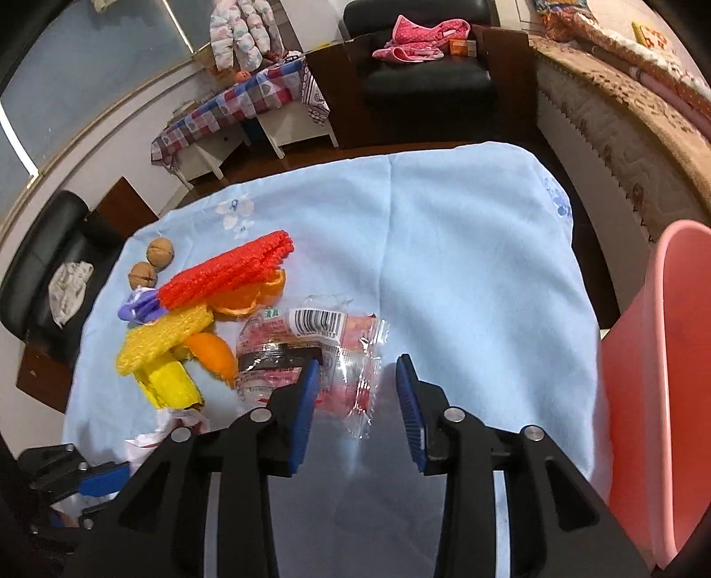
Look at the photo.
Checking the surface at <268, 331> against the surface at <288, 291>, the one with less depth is the surface at <268, 331>.
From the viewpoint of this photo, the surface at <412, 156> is 7.8 inches away.
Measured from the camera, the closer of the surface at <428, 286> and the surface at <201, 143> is the surface at <428, 286>.
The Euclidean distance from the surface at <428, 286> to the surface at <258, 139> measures 83.4 inches.
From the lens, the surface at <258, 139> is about 68.6 inches away.
